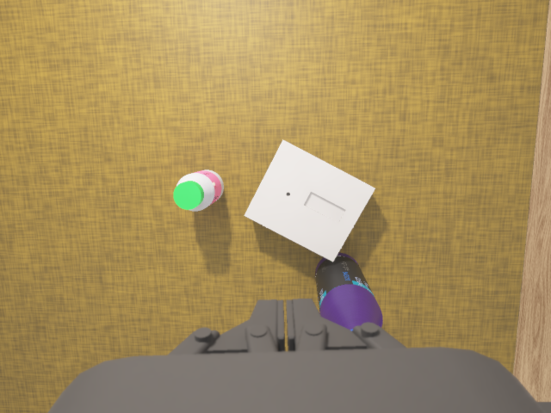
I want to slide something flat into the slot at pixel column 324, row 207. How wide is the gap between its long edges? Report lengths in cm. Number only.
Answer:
1.8
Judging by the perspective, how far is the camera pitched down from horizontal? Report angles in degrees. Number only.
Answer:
80
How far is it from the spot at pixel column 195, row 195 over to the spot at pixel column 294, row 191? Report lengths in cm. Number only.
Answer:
11.0
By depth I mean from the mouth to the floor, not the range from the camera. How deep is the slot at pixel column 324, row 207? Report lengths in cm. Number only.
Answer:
0.4
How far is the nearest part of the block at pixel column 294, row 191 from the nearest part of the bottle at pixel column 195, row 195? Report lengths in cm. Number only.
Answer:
4.0
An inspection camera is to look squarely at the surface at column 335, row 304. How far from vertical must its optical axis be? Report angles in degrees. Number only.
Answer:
66
